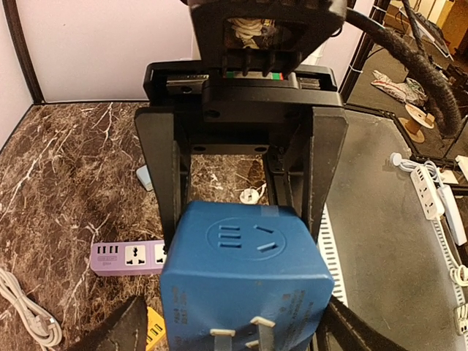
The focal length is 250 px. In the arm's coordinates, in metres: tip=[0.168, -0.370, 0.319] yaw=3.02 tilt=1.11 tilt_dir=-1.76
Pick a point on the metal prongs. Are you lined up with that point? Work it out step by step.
Metal prongs: pixel (222, 339)
Where the gripper would land if it went straight down: (233, 309)
Offset right in the image: about -0.005 m
Offset up in the image: about -0.013 m
Image right, in the arm's axes = (cos(yaw), sin(yaw)) = (cos(3.02), sin(3.02)) = (-0.993, 0.121)
Image up, in the arm's axes = (-sin(yaw), cos(yaw)) = (-0.121, -0.993)
Move = offset right * image right + offset up * image up = -0.005 * (-0.993, 0.121) + (-0.013) * (-0.121, -0.993) = (0.007, 0.012) m
New position = tip + move = (0.168, -0.370) + (0.007, 0.012) = (0.175, -0.358) m
Length of the move = sqrt(0.007^2 + 0.012^2) = 0.014 m
Lined up (within 0.02 m)? 0.014 < 0.02, so yes
